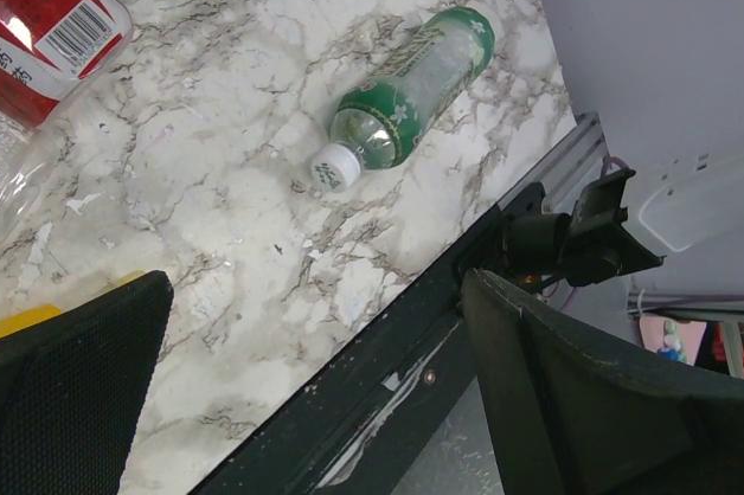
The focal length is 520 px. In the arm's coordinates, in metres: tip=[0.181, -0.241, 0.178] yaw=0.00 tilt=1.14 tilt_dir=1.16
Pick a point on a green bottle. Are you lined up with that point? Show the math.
Green bottle: pixel (414, 81)
Spot straight below the gripper: (111, 277)
Gap right in the image ≈ 0.179 m
Gap up in the image ≈ 0.137 m
Image right, in the arm's axes = (cos(yaw), sin(yaw)) = (cos(0.00), sin(0.00)) = (1.000, 0.000)
Image up, in the arm's axes = (-sin(yaw), cos(yaw)) = (0.000, 1.000)
Move = gap right · image right + gap up · image up = 0.179 · (1.000, 0.000) + 0.137 · (0.000, 1.000) = (0.179, 0.137) m
Goal = tip + move = (0.181, -0.241) + (0.179, 0.137) = (0.360, -0.104) m
Distance to move = √(0.179² + 0.137²) = 0.225 m
Lined up (within 0.02 m)? 0.225 ≥ 0.02, so no
